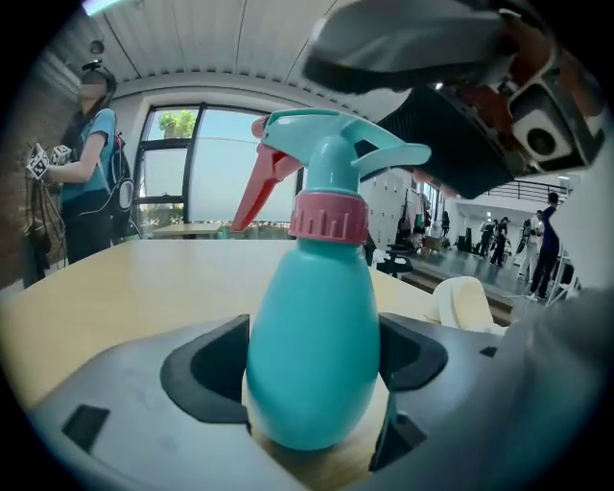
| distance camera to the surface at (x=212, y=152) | 175.5 cm |
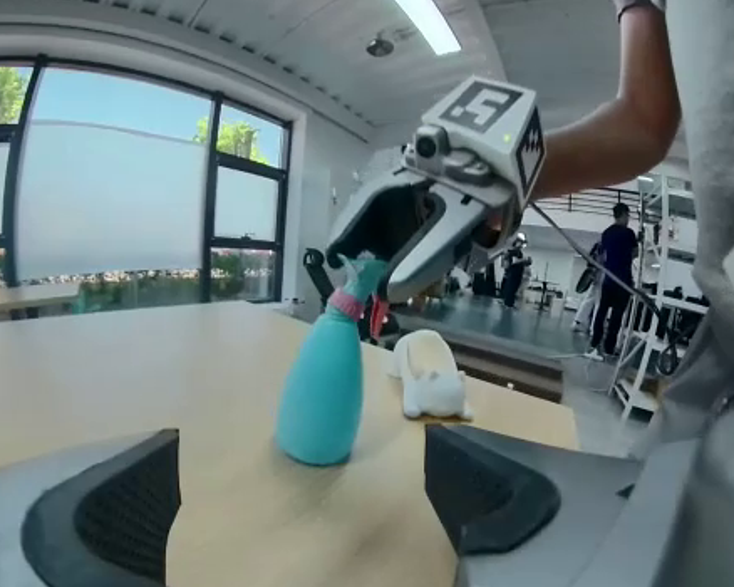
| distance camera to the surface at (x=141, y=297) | 172.6 cm |
